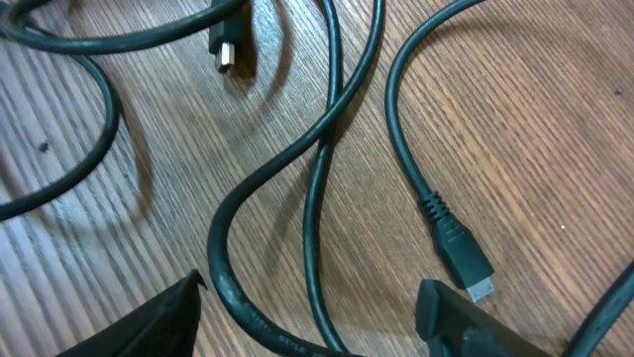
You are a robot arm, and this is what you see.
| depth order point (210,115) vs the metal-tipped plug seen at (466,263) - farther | point (210,115) |
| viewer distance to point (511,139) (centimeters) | 13.9 |
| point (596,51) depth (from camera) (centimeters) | 14.4 |
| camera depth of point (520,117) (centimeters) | 14.0 |
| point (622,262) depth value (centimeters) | 12.9 |
